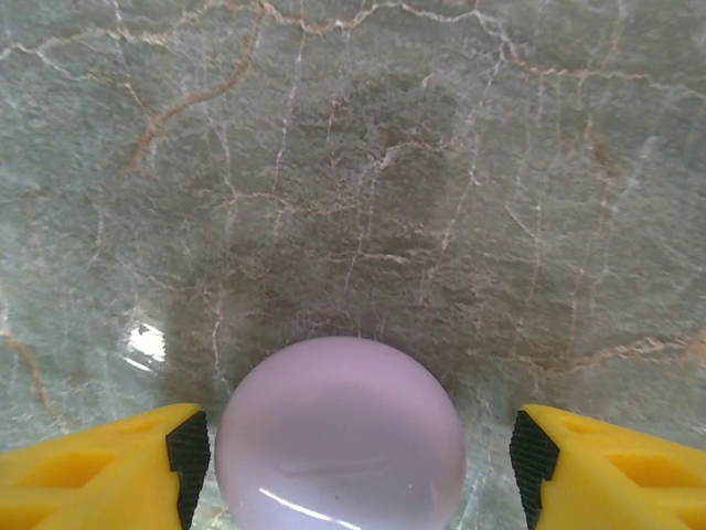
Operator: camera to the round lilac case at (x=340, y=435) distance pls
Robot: 3.0 inches, roughly.
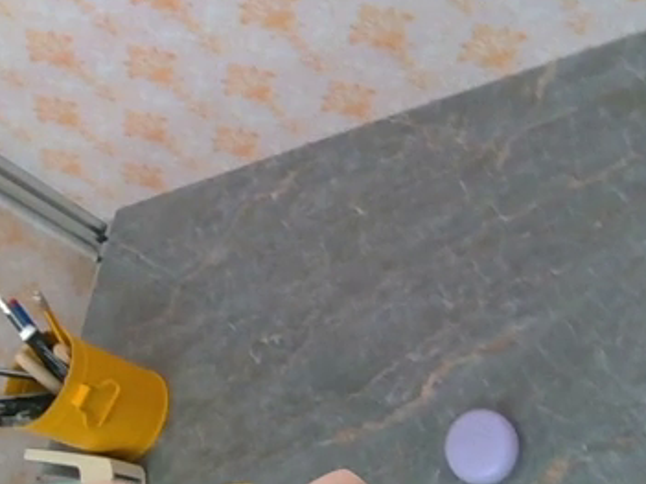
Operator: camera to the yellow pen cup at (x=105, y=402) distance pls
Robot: 24.4 inches, roughly.
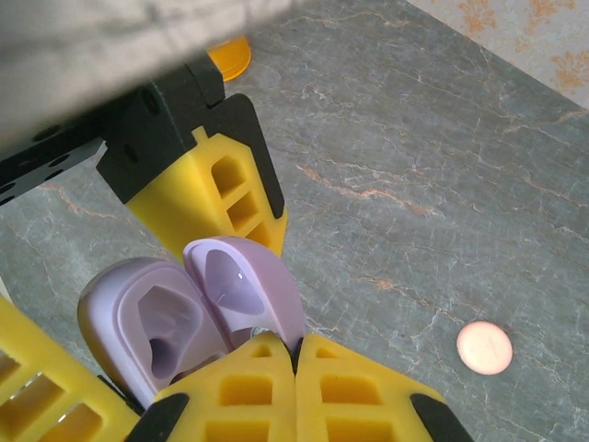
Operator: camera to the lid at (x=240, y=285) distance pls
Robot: 3.4 inches, roughly.
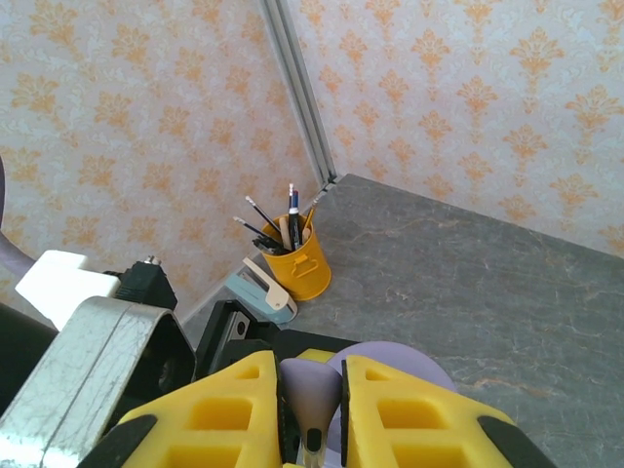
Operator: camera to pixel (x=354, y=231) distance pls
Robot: 28.8 inches, roughly.
